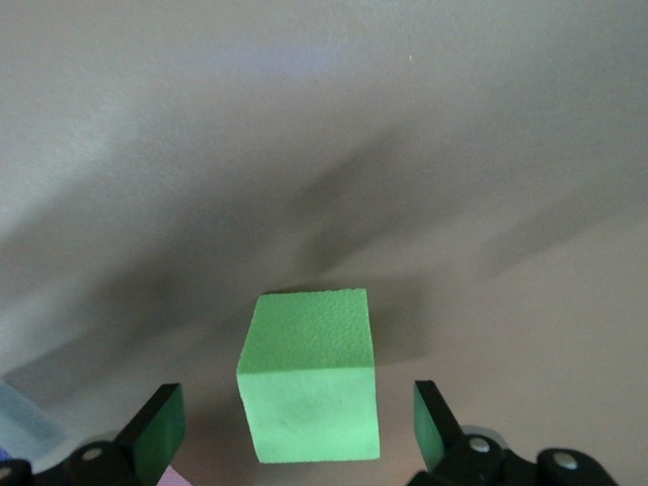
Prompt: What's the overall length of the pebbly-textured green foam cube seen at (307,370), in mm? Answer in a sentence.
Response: The true length of the pebbly-textured green foam cube seen at (307,370), not its pixel size, is 84 mm.

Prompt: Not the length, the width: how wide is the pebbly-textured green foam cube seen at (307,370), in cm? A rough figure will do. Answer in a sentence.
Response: The width across the pebbly-textured green foam cube seen at (307,370) works out to 6 cm.

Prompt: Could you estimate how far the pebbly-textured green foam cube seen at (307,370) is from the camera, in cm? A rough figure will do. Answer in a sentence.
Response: Along the camera's viewing axis, the pebbly-textured green foam cube seen at (307,370) is 17 cm out.

